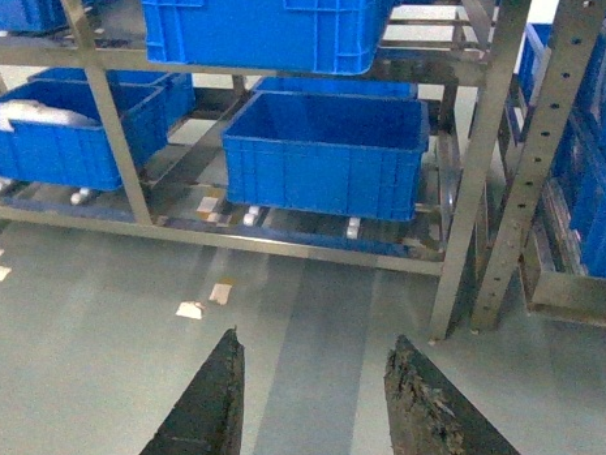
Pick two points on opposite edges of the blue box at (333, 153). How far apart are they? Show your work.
Real size ≈ 41.0 cm
Edge pixels: (224, 144), (420, 161)
Size in pixels = √((420 − 224)² + (161 − 144)²) = 197 px
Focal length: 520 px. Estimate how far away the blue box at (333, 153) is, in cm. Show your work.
Distance = focal length × real size ÷ size in pixels = 520 × 41.0 ÷ 197 = 108.2 cm
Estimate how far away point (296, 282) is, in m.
1.38
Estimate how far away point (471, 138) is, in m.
0.84
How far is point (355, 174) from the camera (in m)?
1.09
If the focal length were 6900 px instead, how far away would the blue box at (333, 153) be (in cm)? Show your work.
Distance = focal length × real size ÷ size in pixels = 6900 × 41.0 ÷ 197 = 1436.0 cm
